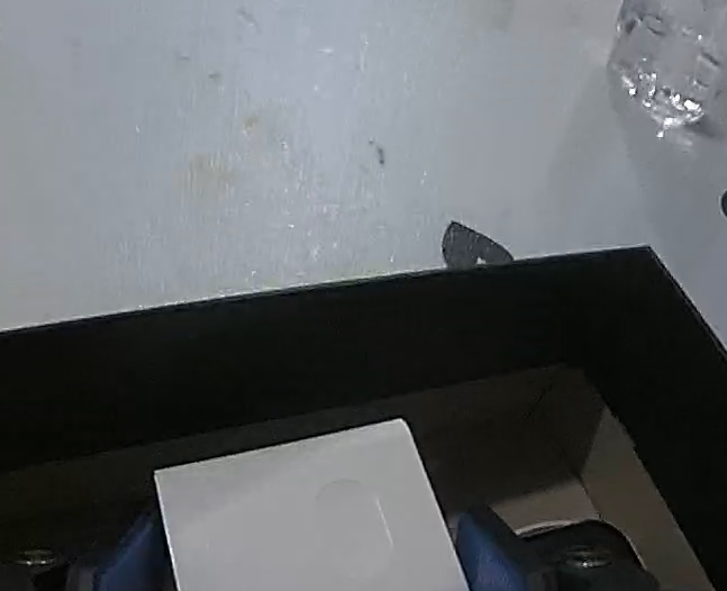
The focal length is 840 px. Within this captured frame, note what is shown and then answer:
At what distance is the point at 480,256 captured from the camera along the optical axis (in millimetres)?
288

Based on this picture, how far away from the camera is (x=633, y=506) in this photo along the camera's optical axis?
211 mm

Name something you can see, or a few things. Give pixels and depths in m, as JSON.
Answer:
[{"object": "open black box", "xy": [136, 394], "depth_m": 0.160}, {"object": "flat white charger block", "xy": [316, 546], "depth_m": 0.123}]

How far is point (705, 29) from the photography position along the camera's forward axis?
0.365 metres

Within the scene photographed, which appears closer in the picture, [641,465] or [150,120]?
[641,465]

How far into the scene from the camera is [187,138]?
29.0cm

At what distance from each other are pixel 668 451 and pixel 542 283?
5.5 cm

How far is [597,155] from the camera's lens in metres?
0.357

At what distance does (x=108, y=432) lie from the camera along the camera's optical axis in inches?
6.47

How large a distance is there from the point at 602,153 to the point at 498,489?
0.633 ft

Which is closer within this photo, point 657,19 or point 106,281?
point 106,281

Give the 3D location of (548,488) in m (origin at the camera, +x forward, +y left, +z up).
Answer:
(0.225, -0.052, -0.053)

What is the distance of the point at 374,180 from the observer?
0.300 m

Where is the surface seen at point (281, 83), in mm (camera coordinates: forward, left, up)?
(329, 32, 85)

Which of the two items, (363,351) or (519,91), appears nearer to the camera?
(363,351)

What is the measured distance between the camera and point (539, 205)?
318mm

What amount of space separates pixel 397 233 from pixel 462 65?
5.11 inches
